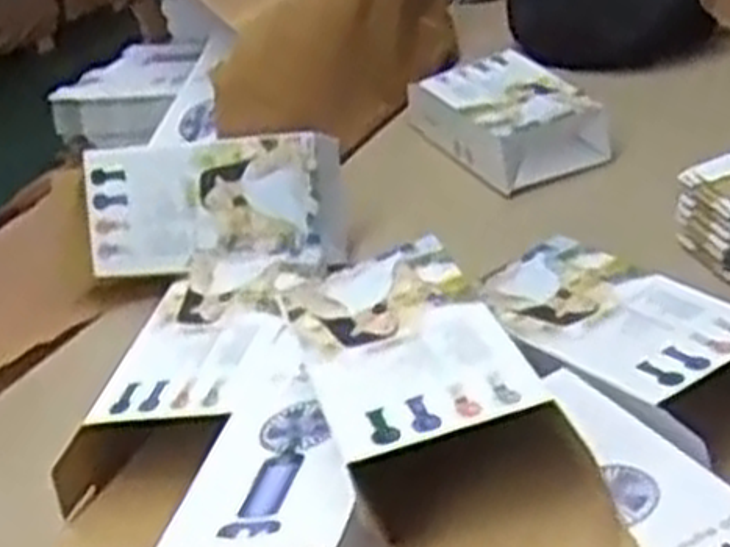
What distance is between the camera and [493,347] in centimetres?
56.2

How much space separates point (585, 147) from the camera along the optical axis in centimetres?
96.8

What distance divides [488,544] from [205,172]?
18.25 inches

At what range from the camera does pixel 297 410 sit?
2.142 ft

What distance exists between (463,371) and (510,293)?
175 mm

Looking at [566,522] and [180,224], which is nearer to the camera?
[566,522]

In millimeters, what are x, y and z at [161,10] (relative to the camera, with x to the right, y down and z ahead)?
(-207, -271, 1259)

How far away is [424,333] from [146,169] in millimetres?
394

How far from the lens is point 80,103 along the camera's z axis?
117.9cm

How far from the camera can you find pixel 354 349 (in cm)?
58.9

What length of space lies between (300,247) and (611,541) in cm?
41.7

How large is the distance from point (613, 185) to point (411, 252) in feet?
1.167

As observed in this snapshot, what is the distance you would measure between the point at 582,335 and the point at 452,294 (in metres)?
0.084

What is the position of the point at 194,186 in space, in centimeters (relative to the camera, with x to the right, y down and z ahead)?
(-12.5, -6.4, 90.3)

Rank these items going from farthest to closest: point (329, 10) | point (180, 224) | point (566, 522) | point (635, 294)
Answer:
point (329, 10), point (180, 224), point (635, 294), point (566, 522)

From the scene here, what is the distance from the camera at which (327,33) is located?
1085 millimetres

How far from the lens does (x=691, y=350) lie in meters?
0.617

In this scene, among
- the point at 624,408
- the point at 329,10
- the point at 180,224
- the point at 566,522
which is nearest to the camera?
the point at 566,522

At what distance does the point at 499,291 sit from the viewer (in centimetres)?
72.1

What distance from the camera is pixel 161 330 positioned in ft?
2.538

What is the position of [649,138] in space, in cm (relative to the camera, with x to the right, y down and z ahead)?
(26.9, -12.8, 111.2)

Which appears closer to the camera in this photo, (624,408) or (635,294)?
(624,408)

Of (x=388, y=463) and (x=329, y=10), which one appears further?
(x=329, y=10)
